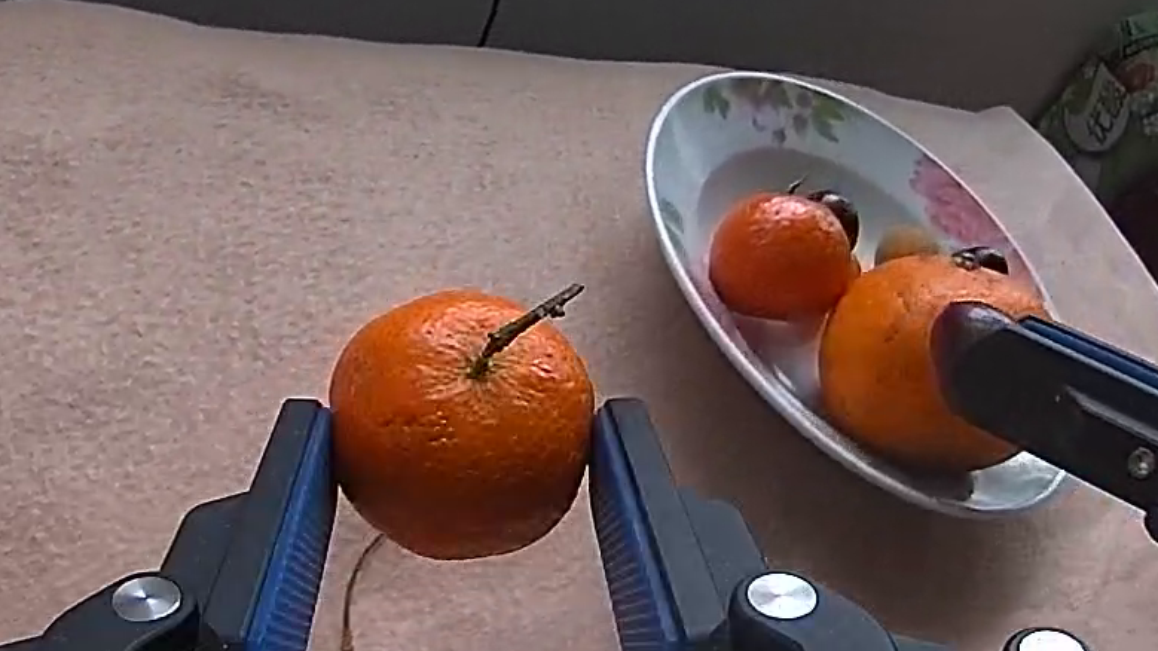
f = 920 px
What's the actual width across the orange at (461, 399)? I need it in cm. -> Something like 3.3 cm.
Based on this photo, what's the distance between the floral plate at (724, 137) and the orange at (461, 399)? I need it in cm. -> Best guess: 21.6 cm.
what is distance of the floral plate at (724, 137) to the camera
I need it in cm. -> About 30.2 cm from the camera.
